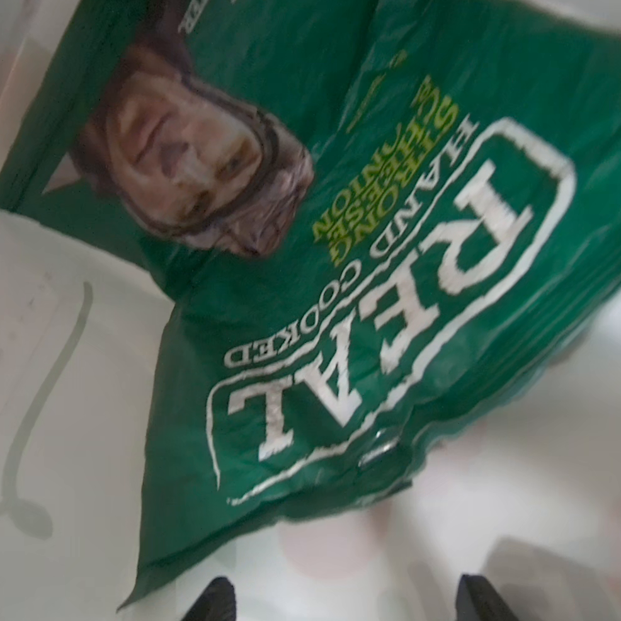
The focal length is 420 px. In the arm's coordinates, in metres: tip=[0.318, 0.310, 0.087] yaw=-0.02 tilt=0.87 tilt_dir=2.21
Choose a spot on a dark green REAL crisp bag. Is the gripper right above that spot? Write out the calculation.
Dark green REAL crisp bag: pixel (386, 165)
Spot straight below the gripper: (458, 539)
Error right in the picture ≈ -0.006 m
Error up in the picture ≈ 0.122 m
Picture right, in the arm's axes = (cos(yaw), sin(yaw)) = (cos(-0.02), sin(-0.02)) = (1.000, -0.020)
Picture up, in the arm's axes = (-sin(yaw), cos(yaw)) = (0.020, 1.000)
Move = error right · picture right + error up · picture up = -0.006 · (1.000, -0.020) + 0.122 · (0.020, 1.000) = (-0.004, 0.122) m
Goal = tip + move = (0.318, 0.310) + (-0.004, 0.122) = (0.314, 0.432) m
Length of the move = √((-0.004)² + 0.122²) = 0.122 m
Lined up (within 0.02 m)? 0.122 ≥ 0.02, so no
